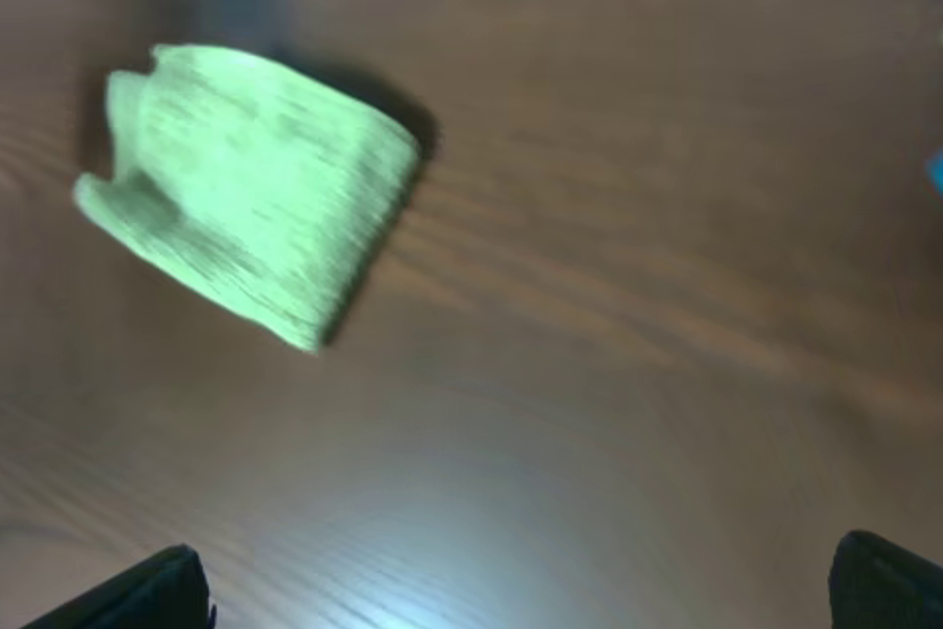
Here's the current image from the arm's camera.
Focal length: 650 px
<question>Hey, can you tell me if the green cloth at (251, 198) is narrower than 7 centimeters? Yes or no?</question>
<answer>no</answer>
<question>hey, quick one: which side does the green cloth at (251, 198) need to scoot toward to be centred horizontally in the picture?</question>
<answer>right</answer>
